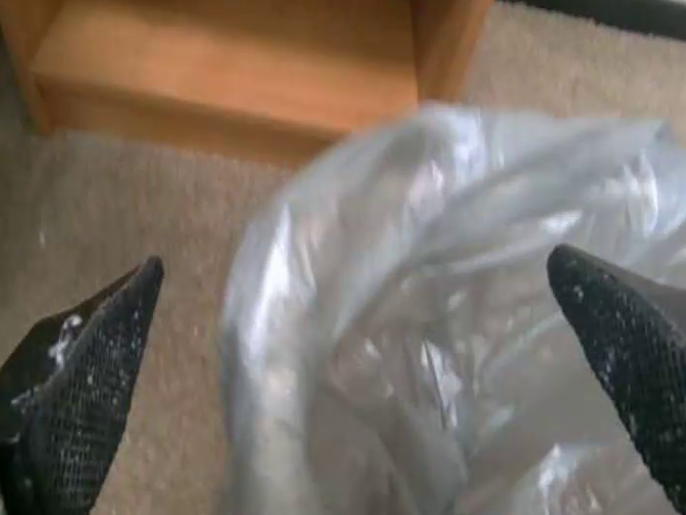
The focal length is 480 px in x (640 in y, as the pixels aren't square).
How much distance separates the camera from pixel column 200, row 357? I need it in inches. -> 16.3
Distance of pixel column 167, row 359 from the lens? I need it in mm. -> 406
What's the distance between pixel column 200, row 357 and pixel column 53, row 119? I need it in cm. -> 24.1
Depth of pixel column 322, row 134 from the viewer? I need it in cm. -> 47.0
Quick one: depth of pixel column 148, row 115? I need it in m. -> 0.456
